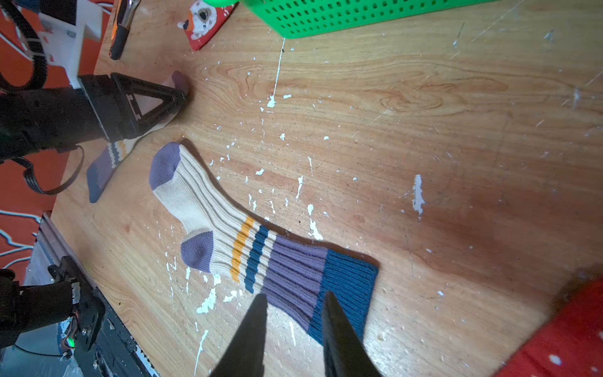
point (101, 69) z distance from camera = 49.6 cm
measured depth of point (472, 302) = 14.0 cm
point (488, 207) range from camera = 14.3 cm
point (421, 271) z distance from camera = 15.5 cm
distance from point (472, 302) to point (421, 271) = 3.2 cm
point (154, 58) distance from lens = 38.7 cm
